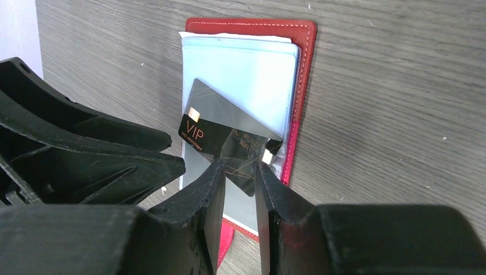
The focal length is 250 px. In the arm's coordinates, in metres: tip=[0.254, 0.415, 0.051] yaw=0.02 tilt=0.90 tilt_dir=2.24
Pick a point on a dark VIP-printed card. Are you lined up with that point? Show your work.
Dark VIP-printed card: pixel (220, 130)
Spot straight below the gripper: (261, 157)
Offset right in the image ~ -0.037 m
Offset up in the image ~ 0.015 m
Image right, in the arm's axes = (cos(yaw), sin(yaw)) = (cos(0.02), sin(0.02)) = (1.000, 0.020)
Image up, in the arm's axes = (-sin(yaw), cos(yaw)) = (-0.020, 1.000)
Move = offset right * image right + offset up * image up = -0.037 * (1.000, 0.020) + 0.015 * (-0.020, 1.000) = (-0.037, 0.014) m
Goal = tip + move = (0.254, 0.415) + (-0.037, 0.014) = (0.217, 0.429) m
Distance to move = sqrt((-0.037)**2 + 0.014**2) = 0.040 m
Lined up (within 0.02 m)? 0.040 >= 0.02, so no
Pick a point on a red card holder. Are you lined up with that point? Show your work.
Red card holder: pixel (297, 30)
Spot straight below the gripper: (261, 157)
Offset right in the image ~ 0.021 m
Offset up in the image ~ 0.080 m
Image right, in the arm's axes = (cos(yaw), sin(yaw)) = (cos(0.02), sin(0.02)) = (1.000, 0.020)
Image up, in the arm's axes = (-sin(yaw), cos(yaw)) = (-0.020, 1.000)
Move = offset right * image right + offset up * image up = 0.021 * (1.000, 0.020) + 0.080 * (-0.020, 1.000) = (0.019, 0.080) m
Goal = tip + move = (0.254, 0.415) + (0.019, 0.080) = (0.273, 0.495) m
Distance to move = sqrt(0.019**2 + 0.080**2) = 0.082 m
Lined up (within 0.02 m)? 0.082 >= 0.02, so no
